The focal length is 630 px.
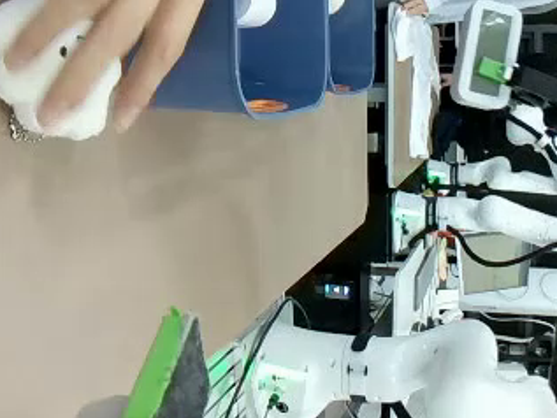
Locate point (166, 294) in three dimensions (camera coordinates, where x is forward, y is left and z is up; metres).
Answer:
(0.503, 0.091, -0.069)

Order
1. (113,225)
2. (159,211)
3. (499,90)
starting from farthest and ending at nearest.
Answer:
1. (499,90)
2. (159,211)
3. (113,225)

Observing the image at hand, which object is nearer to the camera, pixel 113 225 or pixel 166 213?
pixel 113 225

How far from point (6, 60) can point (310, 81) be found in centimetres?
34.1

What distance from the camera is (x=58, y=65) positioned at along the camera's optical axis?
31.2cm

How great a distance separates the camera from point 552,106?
0.728 m

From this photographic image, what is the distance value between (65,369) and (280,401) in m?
0.715

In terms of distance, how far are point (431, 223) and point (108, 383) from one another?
2.005m

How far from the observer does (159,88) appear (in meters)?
0.428

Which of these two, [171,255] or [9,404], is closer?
[9,404]

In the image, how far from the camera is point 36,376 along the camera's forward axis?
35.9cm

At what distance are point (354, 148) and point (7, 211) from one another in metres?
0.770

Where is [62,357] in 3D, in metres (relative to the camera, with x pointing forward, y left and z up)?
(0.383, 0.139, -0.094)

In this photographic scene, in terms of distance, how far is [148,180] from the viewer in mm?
478

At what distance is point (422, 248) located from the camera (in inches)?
99.32

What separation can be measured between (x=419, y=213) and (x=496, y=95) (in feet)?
5.038

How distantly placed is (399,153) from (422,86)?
1.441 feet

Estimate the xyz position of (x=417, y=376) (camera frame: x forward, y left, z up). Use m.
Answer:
(0.964, -0.214, -0.268)

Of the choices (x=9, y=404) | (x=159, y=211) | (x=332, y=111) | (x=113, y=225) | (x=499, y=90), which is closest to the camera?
(x=9, y=404)

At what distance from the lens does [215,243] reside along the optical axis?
1.910 feet

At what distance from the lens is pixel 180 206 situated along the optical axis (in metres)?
0.525

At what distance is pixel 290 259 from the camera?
0.771 m

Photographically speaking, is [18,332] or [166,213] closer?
[18,332]
